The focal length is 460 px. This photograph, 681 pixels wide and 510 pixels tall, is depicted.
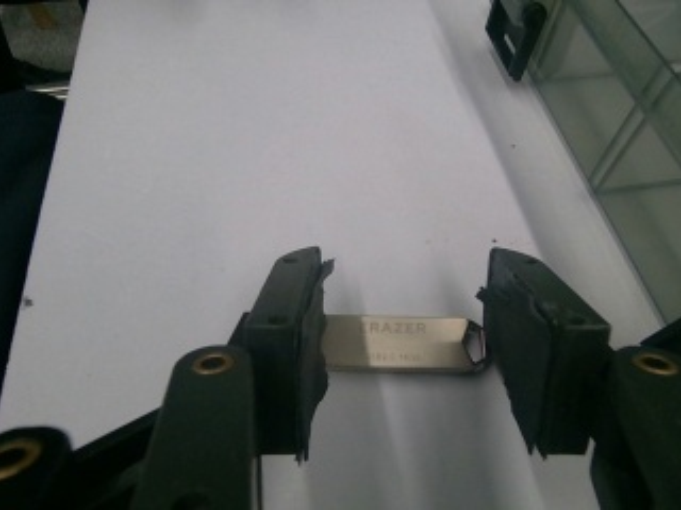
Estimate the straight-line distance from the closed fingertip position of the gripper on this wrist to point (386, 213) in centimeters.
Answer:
2.6

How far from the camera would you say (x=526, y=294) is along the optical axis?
0.074 meters

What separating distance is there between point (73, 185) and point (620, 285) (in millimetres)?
153

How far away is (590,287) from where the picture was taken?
0.378 feet

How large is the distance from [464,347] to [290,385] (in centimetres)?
4.0

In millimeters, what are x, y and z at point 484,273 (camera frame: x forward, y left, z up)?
(118, -37, -5)

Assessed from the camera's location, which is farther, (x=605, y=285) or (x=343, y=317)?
(x=605, y=285)

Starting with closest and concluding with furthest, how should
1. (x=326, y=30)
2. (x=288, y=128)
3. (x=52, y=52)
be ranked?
(x=288, y=128) → (x=326, y=30) → (x=52, y=52)

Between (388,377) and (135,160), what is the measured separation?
0.327 ft

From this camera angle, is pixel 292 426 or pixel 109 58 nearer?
pixel 292 426

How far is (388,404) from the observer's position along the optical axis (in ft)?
0.336

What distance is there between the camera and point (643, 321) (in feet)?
0.359

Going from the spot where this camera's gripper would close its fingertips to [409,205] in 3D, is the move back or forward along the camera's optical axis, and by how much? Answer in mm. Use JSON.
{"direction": "forward", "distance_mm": 19}

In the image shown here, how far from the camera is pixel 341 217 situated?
0.129 metres

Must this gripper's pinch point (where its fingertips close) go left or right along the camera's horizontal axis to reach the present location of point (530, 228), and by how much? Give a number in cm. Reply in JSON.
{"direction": "right", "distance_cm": 3.8}

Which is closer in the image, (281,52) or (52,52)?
(281,52)

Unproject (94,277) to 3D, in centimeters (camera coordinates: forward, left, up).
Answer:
(12.2, 6.3, -0.6)

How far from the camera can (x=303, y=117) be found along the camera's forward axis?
0.150 m

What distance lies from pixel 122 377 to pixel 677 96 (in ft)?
0.441

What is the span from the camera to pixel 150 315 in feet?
0.380

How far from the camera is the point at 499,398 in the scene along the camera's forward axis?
3.98 inches

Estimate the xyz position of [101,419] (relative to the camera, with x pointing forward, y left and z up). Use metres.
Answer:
(0.103, 0.052, -0.036)

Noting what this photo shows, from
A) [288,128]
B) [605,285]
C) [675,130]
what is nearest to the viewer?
[675,130]

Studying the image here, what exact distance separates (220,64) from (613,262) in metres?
0.142

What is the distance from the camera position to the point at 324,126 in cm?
14.8

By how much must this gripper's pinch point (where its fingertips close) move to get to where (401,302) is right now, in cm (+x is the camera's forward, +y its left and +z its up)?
(0.3, 0.0, -0.5)
